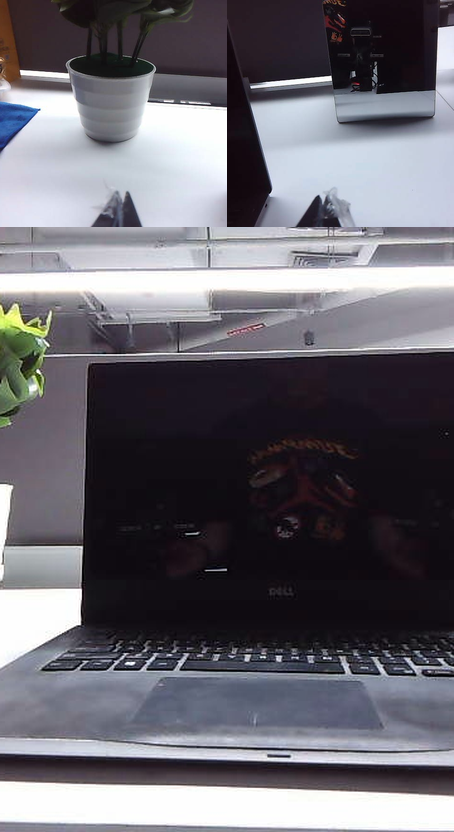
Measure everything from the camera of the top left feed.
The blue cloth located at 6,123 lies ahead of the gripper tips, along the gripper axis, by 0.300 meters.
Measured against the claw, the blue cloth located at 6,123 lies left.
